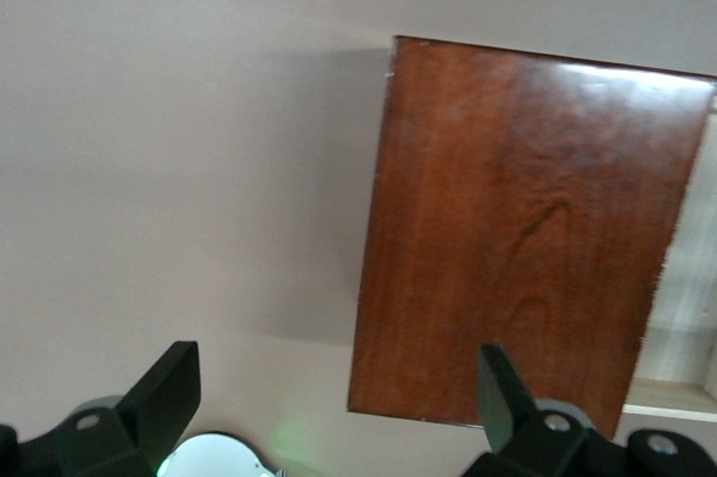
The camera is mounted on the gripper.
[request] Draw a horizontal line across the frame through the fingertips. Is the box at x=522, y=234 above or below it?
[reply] In the frame, the box at x=522, y=234 is above the fingertips.
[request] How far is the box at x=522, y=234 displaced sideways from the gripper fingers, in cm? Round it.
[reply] Should be 14 centimetres to the right.
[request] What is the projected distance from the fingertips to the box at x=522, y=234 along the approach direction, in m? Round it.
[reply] The box at x=522, y=234 is 0.24 metres ahead.
